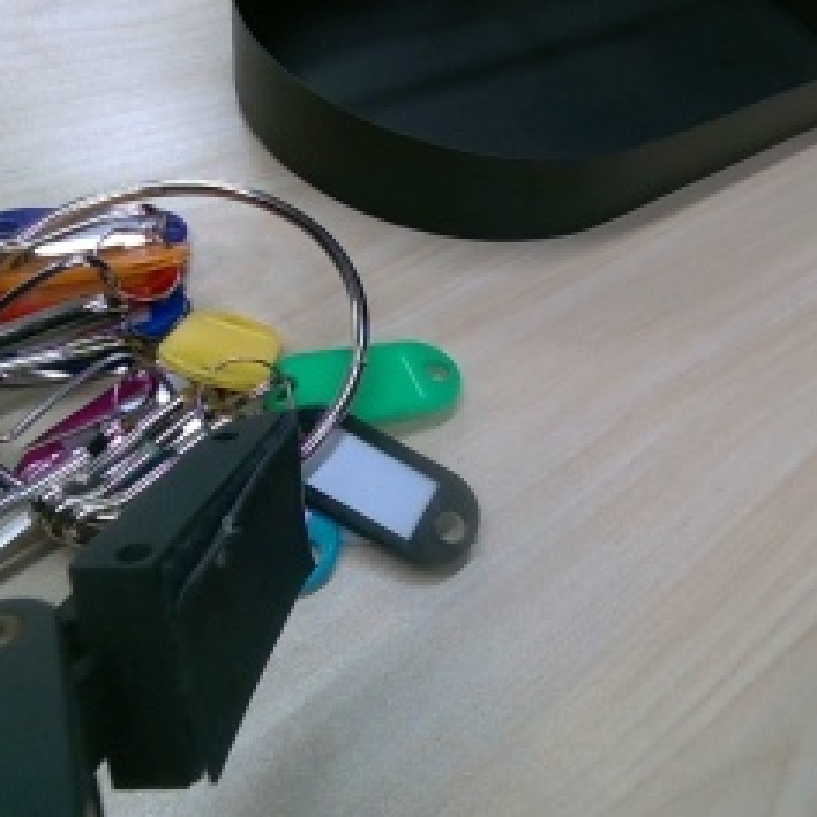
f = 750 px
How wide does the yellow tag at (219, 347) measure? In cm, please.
~2.3 cm

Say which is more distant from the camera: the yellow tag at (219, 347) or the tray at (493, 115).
The tray

